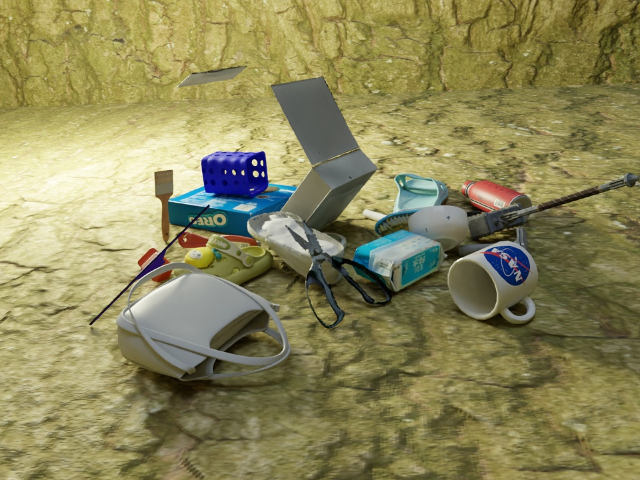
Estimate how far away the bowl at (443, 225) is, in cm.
107.5
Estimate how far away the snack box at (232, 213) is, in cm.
132.5
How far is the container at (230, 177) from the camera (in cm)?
129.9
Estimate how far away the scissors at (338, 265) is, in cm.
93.6
